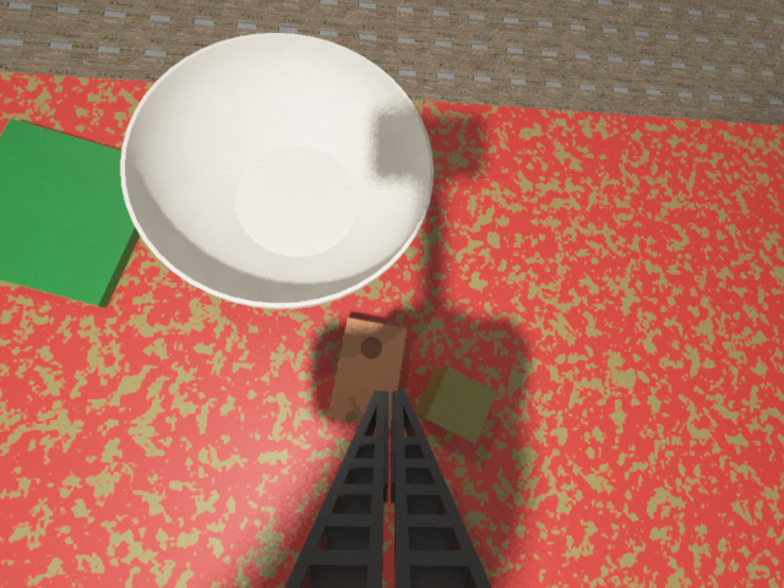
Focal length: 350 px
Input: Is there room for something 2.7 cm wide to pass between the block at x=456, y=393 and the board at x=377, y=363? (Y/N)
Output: N.
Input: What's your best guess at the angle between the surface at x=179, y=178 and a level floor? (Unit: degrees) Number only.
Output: 43
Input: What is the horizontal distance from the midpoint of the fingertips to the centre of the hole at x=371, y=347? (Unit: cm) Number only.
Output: 2.6
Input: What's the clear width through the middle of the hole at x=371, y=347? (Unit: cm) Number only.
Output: 1.4
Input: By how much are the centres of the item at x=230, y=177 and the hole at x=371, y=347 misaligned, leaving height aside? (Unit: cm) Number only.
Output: 12.0
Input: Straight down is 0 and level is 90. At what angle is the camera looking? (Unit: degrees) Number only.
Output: 14
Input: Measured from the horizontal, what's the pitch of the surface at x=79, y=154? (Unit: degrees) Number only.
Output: 0
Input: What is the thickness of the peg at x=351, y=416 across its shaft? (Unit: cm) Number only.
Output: 0.5
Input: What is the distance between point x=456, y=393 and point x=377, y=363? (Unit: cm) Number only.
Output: 5.3
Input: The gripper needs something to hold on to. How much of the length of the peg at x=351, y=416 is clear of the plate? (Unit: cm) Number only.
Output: 6.9
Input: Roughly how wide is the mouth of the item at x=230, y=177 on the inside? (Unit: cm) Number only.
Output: 17.2
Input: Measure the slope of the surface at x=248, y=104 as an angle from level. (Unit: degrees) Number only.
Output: 43
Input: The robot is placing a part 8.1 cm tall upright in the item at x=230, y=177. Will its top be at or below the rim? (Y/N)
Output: N.
